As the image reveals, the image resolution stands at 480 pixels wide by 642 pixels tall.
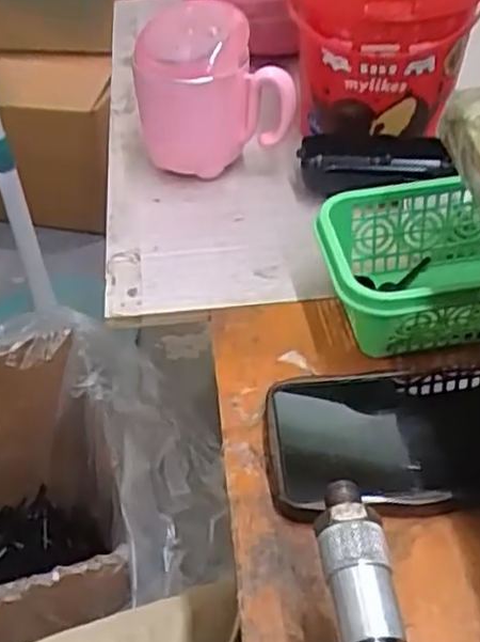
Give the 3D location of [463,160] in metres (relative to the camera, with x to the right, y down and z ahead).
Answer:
(0.097, -0.070, 0.337)

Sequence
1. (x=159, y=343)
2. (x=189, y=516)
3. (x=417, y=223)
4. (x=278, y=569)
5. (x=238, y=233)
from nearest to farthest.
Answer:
1. (x=278, y=569)
2. (x=417, y=223)
3. (x=238, y=233)
4. (x=189, y=516)
5. (x=159, y=343)

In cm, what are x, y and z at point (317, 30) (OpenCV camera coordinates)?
(5.1, -19.3, 51.0)

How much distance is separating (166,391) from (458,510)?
0.531 m

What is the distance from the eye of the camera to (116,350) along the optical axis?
826 mm

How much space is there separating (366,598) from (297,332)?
20.4 cm

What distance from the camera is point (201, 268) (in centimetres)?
48.4

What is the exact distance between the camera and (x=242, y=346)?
42.3 cm

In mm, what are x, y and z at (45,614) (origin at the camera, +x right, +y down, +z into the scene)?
(-157, 237, 594)

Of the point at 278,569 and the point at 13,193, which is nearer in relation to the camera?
the point at 278,569

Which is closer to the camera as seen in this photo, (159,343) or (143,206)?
(143,206)

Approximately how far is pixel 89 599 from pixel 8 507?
0.413m

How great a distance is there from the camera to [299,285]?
0.464 m

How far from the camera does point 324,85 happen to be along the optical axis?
52.8cm

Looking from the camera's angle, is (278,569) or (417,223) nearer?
(278,569)

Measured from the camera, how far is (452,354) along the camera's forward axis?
41.2cm

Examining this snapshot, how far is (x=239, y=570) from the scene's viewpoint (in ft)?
1.087

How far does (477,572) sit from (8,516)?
78.2 centimetres

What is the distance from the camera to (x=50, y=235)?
5.465 feet

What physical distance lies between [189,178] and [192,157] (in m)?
0.015

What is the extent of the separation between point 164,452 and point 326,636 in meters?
0.345

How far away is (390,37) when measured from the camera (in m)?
0.483

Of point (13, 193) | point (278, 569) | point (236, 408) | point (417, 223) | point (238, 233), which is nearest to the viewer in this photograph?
point (278, 569)
